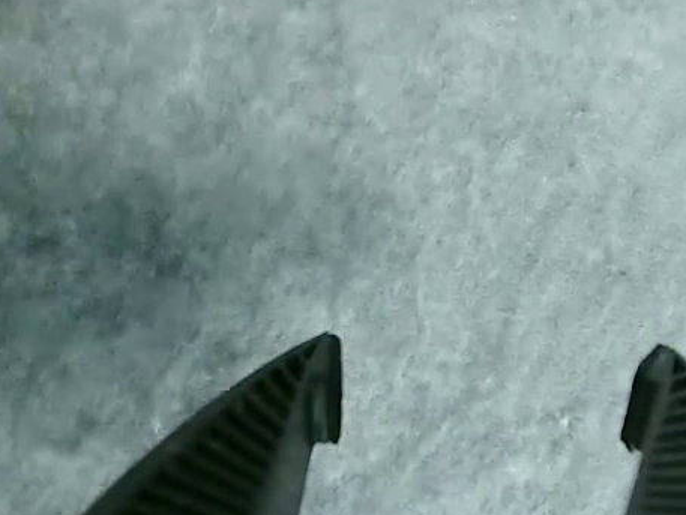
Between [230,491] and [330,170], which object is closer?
[230,491]

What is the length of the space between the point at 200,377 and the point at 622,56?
165 millimetres

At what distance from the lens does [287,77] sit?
0.20 meters

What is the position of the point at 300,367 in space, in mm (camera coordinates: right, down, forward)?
(-7, 19, 118)

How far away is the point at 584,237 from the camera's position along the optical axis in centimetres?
20.4

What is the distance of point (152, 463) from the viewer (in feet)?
0.31

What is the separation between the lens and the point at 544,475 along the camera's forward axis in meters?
0.19

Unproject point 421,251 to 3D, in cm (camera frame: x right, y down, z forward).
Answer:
(2.3, -0.2, 19.5)

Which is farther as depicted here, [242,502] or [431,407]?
[431,407]

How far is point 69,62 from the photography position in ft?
0.61

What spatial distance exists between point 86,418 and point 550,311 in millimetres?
129

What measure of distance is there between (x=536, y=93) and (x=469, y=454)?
4.37 inches

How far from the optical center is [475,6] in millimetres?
209

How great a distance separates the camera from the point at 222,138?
19.0 cm

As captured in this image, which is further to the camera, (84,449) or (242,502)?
(84,449)

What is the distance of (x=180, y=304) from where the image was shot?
0.18 meters

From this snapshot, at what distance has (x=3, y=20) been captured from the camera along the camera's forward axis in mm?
186

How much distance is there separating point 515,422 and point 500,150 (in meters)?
0.08

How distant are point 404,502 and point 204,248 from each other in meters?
0.09

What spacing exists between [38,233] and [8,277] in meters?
0.01

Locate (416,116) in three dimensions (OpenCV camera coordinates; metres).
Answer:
(0.022, -0.042, 0.201)
